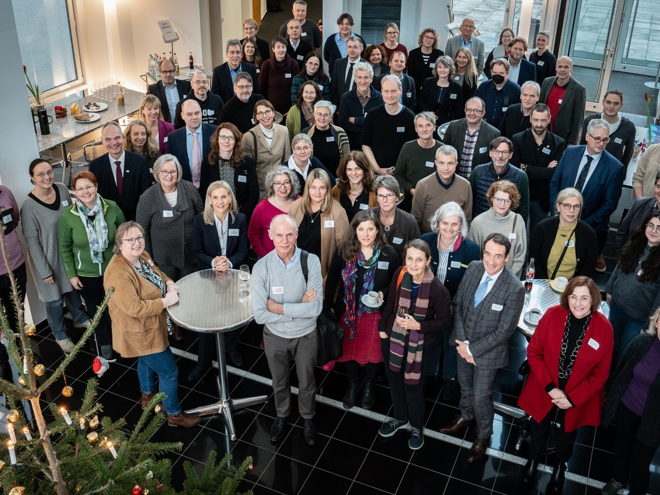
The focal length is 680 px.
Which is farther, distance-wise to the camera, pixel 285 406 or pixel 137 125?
pixel 137 125

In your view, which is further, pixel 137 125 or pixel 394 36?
pixel 394 36

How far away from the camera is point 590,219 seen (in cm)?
604

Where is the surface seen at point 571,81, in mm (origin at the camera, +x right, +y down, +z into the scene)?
(2645, -1823, 7536)

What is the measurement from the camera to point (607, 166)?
5.92 meters

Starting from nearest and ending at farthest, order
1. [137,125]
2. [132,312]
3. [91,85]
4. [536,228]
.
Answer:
[132,312], [536,228], [137,125], [91,85]

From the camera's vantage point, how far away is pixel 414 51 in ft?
27.8

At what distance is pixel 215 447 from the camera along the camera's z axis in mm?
4805

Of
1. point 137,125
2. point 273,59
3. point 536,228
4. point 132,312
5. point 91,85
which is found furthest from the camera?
point 91,85

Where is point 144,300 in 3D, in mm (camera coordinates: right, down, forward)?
(-1200, 345, 4384)

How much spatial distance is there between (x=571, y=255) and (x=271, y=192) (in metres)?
2.36

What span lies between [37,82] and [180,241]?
5528 mm

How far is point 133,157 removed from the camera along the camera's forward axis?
5.85m

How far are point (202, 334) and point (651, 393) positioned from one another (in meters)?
3.16

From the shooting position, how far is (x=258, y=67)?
8.70m

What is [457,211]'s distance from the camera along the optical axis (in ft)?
15.1

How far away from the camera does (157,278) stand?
4629 millimetres

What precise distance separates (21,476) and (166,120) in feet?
17.8

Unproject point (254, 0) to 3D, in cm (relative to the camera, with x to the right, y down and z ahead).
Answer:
(-162, -529, 1466)

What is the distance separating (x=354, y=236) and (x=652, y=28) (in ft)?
35.0

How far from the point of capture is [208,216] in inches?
201

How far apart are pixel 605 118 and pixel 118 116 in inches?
233

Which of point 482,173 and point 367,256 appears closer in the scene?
point 367,256
